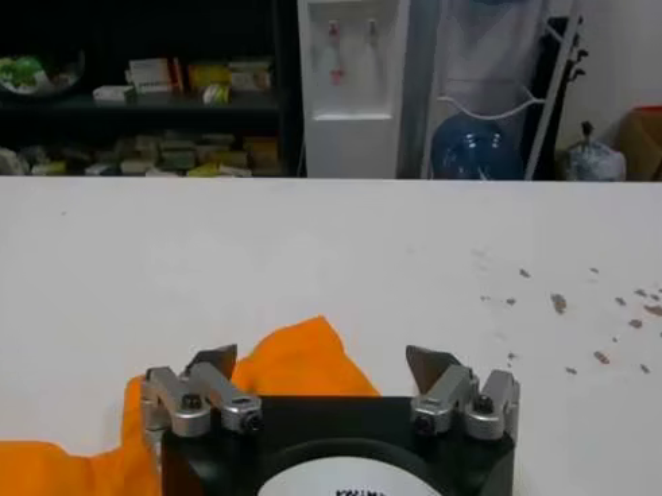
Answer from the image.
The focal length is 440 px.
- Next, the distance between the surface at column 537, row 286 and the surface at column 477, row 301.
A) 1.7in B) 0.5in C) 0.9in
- A
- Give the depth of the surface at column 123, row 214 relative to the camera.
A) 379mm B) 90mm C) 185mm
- A
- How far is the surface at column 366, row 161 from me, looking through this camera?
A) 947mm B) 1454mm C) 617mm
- B
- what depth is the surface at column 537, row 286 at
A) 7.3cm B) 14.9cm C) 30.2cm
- C
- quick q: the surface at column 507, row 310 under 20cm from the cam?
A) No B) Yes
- A
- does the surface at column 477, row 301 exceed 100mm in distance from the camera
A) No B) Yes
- B
